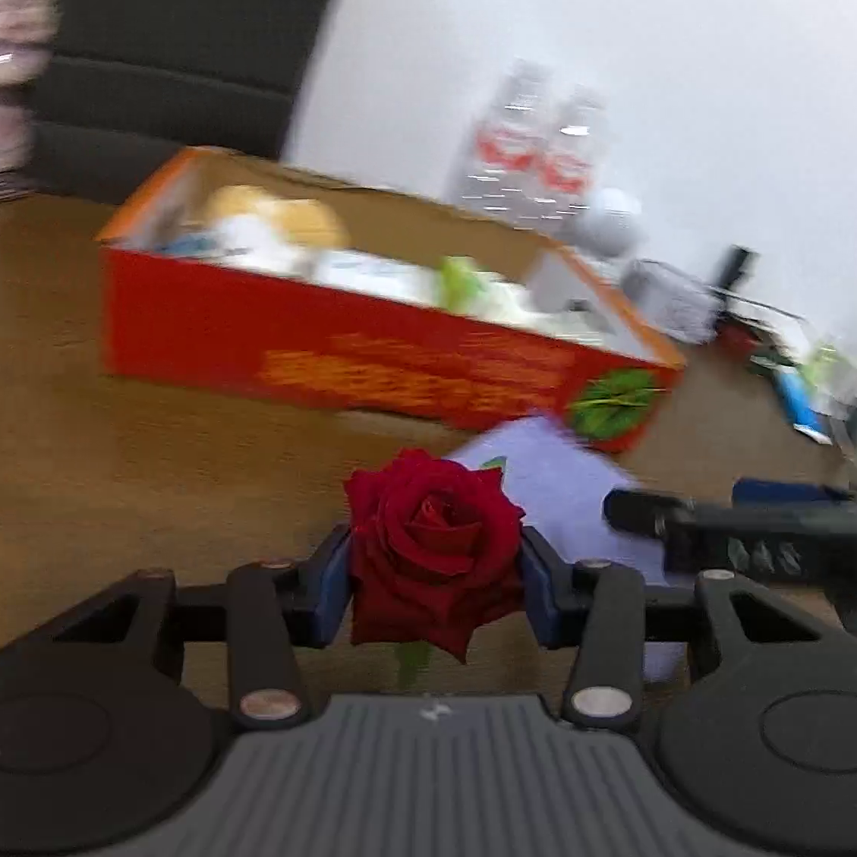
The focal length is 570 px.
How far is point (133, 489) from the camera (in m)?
0.193
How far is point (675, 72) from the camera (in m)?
0.542
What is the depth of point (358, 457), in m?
0.257
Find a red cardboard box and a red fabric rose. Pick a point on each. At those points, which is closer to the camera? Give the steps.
Red cardboard box: at (181, 322), depth ~ 24.4 cm
Red fabric rose: at (434, 527), depth ~ 12.2 cm
Comparison: 12.2 < 24.4
Closer to the camera: red fabric rose
